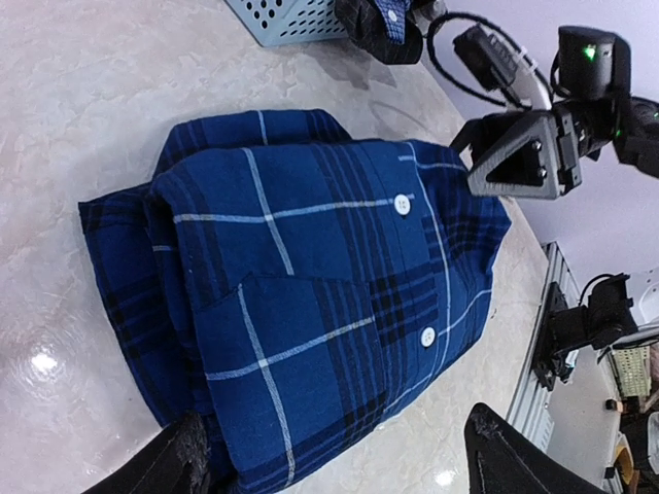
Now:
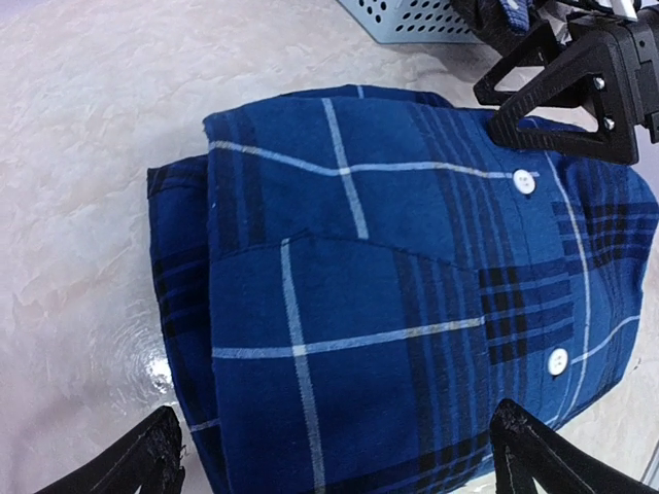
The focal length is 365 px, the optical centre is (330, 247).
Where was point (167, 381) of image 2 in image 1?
[136, 395]
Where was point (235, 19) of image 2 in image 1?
[128, 25]
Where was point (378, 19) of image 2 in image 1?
[264, 24]
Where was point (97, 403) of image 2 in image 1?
[84, 430]
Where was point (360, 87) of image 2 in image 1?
[261, 114]
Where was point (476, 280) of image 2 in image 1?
[367, 290]
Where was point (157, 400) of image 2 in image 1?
[132, 413]
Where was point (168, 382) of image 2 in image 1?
[137, 395]
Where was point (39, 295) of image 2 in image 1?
[0, 347]
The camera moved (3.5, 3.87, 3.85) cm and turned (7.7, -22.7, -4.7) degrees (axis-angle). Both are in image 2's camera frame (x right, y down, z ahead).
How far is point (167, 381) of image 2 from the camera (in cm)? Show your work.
Same point in image 1: (136, 395)
Lens distortion: too large to triangulate
Estimated depth: about 15.6 cm
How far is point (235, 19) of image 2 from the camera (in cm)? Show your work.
Same point in image 1: (128, 25)
Lens distortion: too large to triangulate
Estimated depth: about 27.4 cm
